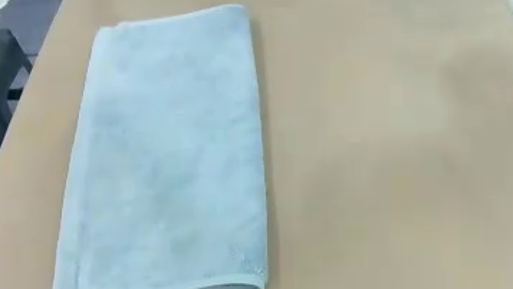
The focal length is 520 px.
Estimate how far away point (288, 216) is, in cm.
43.3
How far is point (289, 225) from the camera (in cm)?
42.8
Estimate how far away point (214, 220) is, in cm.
43.0
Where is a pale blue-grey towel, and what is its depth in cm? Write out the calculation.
Location: (164, 190)
Edges: (70, 159), (262, 148)
Size in the image = √((262 - 70)² + (159 - 148)²) = 192 px
Actual size ≈ 18.0 cm
Distance from the camera = focal length × actual size / size in the image = 520 × 18.0 / 192 = 48.8 cm
